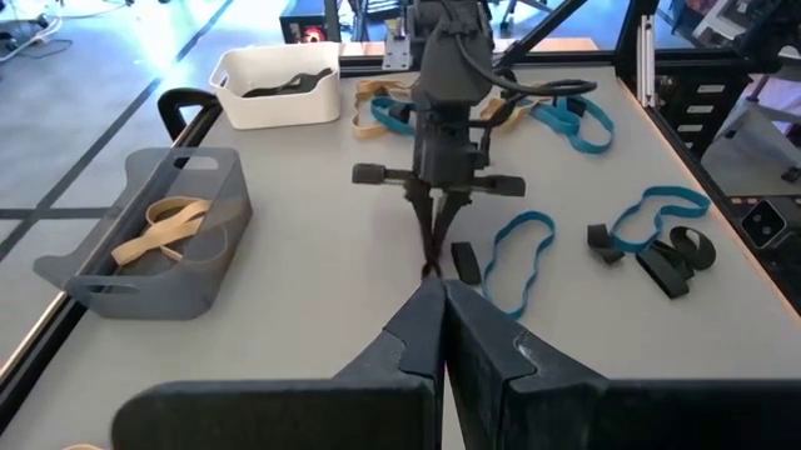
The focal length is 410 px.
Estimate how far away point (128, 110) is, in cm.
245.4
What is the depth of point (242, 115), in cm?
63.3
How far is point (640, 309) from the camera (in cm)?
39.2
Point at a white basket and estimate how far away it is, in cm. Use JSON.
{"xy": [254, 68], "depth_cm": 71.9}
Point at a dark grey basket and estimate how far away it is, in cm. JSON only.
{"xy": [157, 289], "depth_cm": 36.4}
